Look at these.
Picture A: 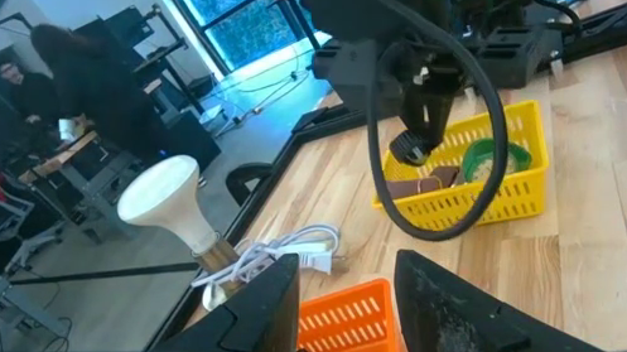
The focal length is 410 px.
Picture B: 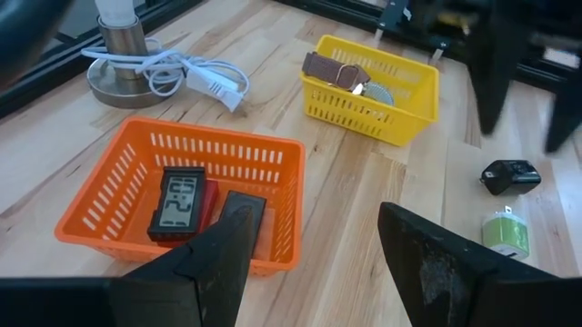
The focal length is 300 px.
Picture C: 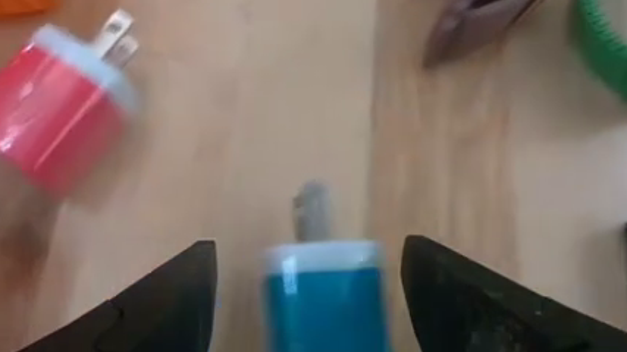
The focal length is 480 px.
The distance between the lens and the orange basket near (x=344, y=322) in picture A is 0.3 m.
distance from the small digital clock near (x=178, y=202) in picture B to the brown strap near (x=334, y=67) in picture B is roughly 0.2 m
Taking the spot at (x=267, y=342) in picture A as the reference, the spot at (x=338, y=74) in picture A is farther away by 0.2 m.
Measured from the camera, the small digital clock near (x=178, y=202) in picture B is 0.2 m away.
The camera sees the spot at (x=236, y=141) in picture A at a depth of 3.9 m.
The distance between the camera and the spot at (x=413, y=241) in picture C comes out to 0.1 m.
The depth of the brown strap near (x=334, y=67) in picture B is 0.3 m.
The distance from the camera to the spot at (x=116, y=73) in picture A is 3.3 m.
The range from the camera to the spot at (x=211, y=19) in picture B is 0.5 m.
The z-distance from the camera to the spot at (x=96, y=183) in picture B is 0.2 m.
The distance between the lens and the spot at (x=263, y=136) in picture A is 3.6 m.
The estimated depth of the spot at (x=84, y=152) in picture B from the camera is 0.3 m.
